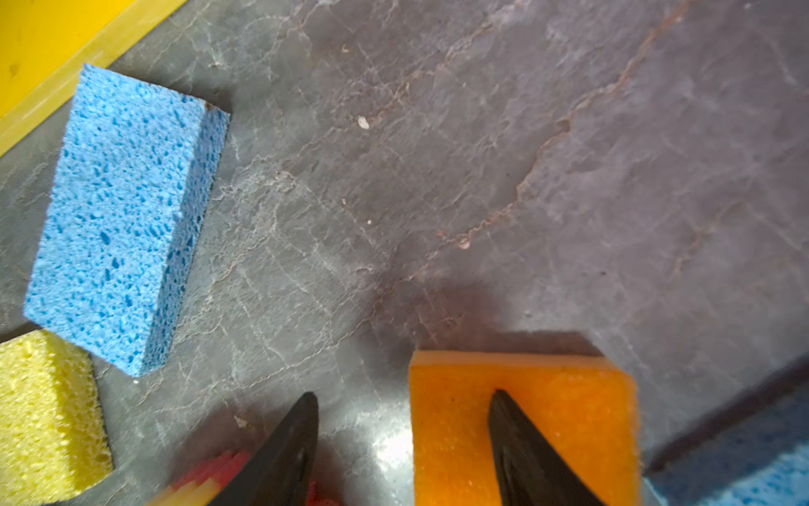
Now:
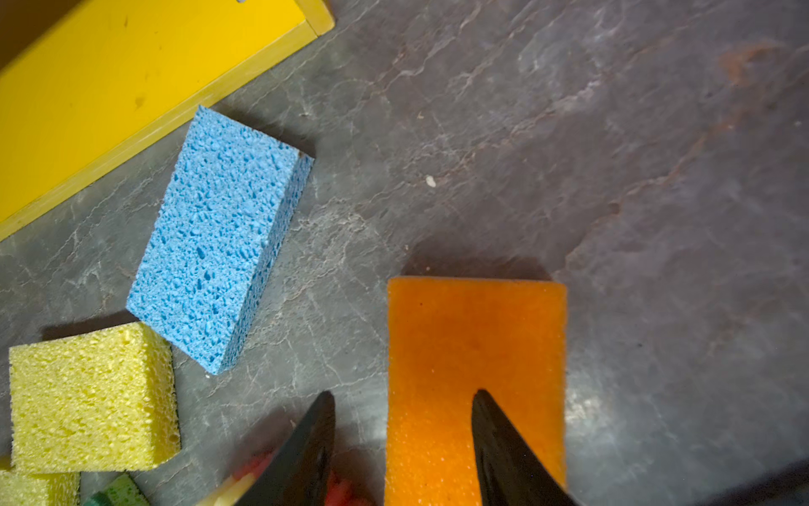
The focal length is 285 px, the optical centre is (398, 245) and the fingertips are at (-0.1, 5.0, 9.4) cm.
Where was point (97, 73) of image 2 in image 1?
out of view
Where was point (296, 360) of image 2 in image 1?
[234, 347]
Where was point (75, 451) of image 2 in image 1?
out of view
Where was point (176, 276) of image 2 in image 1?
[79, 270]
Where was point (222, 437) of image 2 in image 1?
[159, 448]
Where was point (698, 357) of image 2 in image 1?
[665, 277]
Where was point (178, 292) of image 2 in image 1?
[83, 288]
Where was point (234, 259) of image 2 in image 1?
[145, 240]
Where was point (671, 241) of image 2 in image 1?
[627, 154]
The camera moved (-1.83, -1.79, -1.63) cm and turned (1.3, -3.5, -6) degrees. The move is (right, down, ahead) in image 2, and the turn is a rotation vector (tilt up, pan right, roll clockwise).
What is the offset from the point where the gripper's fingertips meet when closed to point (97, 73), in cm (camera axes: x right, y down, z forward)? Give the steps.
Match in image 1: out of view, so can't triangulate
Depth ≈ 18.5 cm
Right of the camera ≈ -19.6 cm
Down from the camera ≈ -10.5 cm
From the fingertips = (right, down, depth) − fingertips = (-19.6, -10.5, 18.5) − (-0.1, 5.0, 9.4) = (-19.5, -15.5, 9.1) cm
Is that point where the fingertips would close? no
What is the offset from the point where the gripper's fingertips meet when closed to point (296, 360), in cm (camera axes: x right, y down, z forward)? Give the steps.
Match in image 1: (234, 347)
Lens distortion: small
With the camera's turn undone = (234, 347) rotated by (-1.3, 3.5, 6) degrees = (246, 334)
Disparity in x = 246 − 296 = -50 px
Pixels from centre = 246 − 398 = -152 px
Depth = (focal length × move right − pixels from centre × move ahead) / disparity = (285 × (-1.83) − (-152) × (-1.63)) / (-50) = (-521.55 − 247.76) / (-50) = -769.31 / (-50) = 15.4 cm
Right of the camera ≈ -5.5 cm
Down from the camera ≈ 5.8 cm
From the fingertips = (right, down, depth) − fingertips = (-5.5, 5.8, 15.4) − (-0.1, 5.0, 9.4) = (-5.4, 0.8, 6.0) cm
Is that point where the fingertips would close? no
